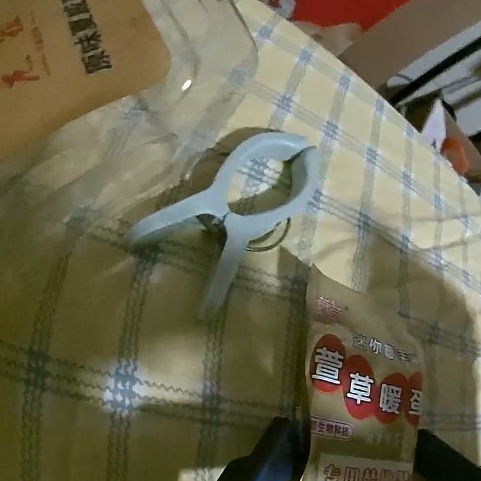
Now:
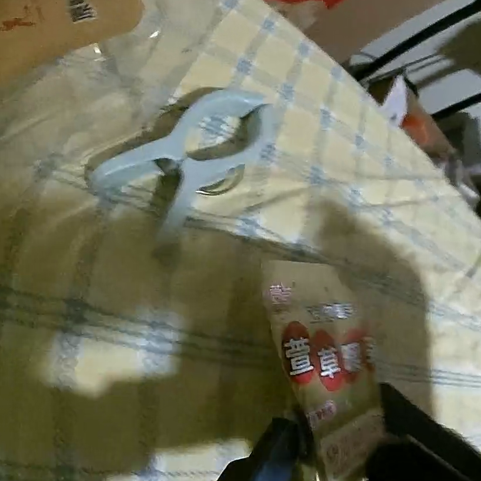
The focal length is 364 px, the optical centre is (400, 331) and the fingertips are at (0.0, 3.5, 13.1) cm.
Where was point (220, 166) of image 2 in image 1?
[266, 220]
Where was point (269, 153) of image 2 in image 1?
[316, 199]
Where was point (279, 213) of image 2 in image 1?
[328, 267]
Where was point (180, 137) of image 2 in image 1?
[222, 189]
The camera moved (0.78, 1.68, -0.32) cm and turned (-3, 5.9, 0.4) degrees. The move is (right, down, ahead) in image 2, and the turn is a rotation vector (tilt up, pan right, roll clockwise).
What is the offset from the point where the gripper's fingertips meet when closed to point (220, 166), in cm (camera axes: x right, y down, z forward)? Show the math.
In image 1: (266, 220)
Lens distortion: too large to triangulate
Estimated depth ≈ 11.1 cm
Right of the camera ≈ -6.6 cm
Down from the camera ≈ -6.1 cm
From the fingertips = (right, down, depth) - fingertips = (-6.6, -6.1, 11.1) - (0.0, 3.5, 13.1) = (-6.6, -9.6, -2.0) cm
If I closed now, would that point be between the fingertips? no
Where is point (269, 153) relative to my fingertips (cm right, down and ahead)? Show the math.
In image 1: (316, 199)
Lens distortion: too large to triangulate
Estimated depth ≈ 14.3 cm
Right of the camera ≈ -6.0 cm
Down from the camera ≈ -8.1 cm
From the fingertips = (right, down, depth) - fingertips = (-6.0, -8.1, 14.3) - (0.0, 3.5, 13.1) = (-6.0, -11.6, 1.2) cm
If I closed now, would that point be between the fingertips? no
